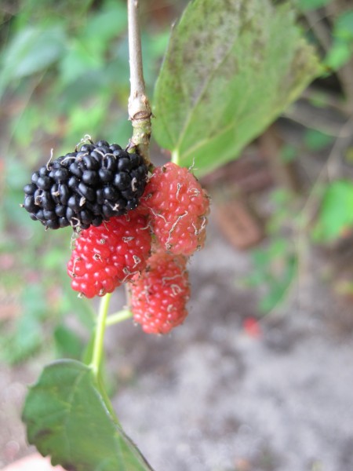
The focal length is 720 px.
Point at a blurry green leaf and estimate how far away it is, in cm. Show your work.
Pixel: (78, 422)
Edge pixels: (38, 380), (121, 469)
Size in the image = √((121 - 38)² + (469 - 380)²) = 122 px
Real size ≈ 2.4 cm
Depth = focal length · real size / size in the image = 720 · 2.4 / 122 = 14.2 cm
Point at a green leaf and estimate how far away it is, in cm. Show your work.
Pixel: (279, 285)
Edge pixels: (263, 312), (296, 257)
Size in the image = √((296 - 263)² + (312 - 257)²) = 64 px
Real size ≈ 3.2 cm
Depth = focal length · real size / size in the image = 720 · 3.2 / 64 = 36.0 cm
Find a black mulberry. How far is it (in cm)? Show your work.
Pixel: (86, 186)
Edge pixels: (23, 206), (146, 167)
Size in the image = √((146 - 23)² + (206 - 167)²) = 129 px
Real size ≈ 2.2 cm
Depth = focal length · real size / size in the image = 720 · 2.2 / 129 = 12.3 cm
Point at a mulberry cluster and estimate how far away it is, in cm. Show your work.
Pixel: (125, 227)
Edge pixels: (62, 156), (189, 296)
Size in the image = √((189 - 62)² + (296 - 156)²) = 189 px
Real size ≈ 3.4 cm
Depth = focal length · real size / size in the image = 720 · 3.4 / 189 = 13.0 cm
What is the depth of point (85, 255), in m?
0.131
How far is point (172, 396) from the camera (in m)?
0.402
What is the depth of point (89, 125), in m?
0.356
